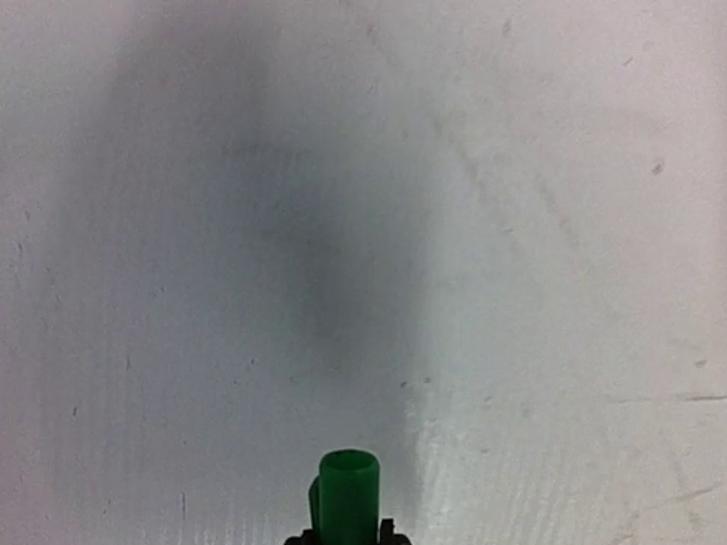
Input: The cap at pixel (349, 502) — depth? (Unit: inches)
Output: 3 inches
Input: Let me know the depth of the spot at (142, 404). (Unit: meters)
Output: 0.13 meters
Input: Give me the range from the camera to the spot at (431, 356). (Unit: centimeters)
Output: 14 centimeters
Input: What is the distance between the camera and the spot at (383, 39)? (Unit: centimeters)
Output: 14 centimeters
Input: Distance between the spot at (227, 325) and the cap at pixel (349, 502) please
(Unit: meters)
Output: 0.06 meters
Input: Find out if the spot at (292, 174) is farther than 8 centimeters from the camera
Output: Yes
